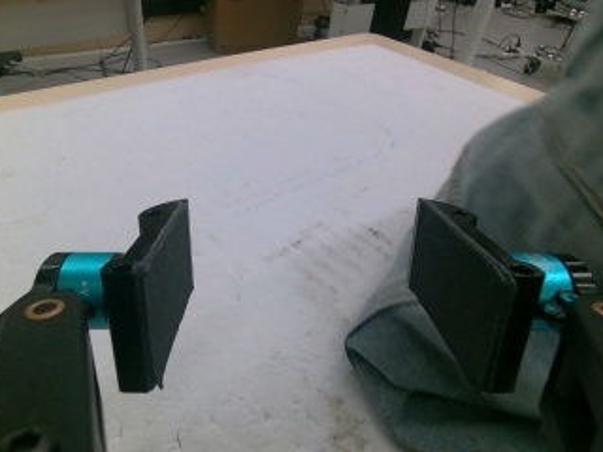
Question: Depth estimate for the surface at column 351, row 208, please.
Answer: 263 millimeters

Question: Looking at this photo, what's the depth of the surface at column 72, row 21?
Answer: 1516 millimeters

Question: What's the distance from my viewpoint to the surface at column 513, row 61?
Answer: 2899 millimeters

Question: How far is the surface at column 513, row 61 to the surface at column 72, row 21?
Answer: 2728 millimeters

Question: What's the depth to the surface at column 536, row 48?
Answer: 2994 millimeters

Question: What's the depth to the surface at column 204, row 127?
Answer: 318 millimeters

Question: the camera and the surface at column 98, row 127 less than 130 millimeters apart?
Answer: No

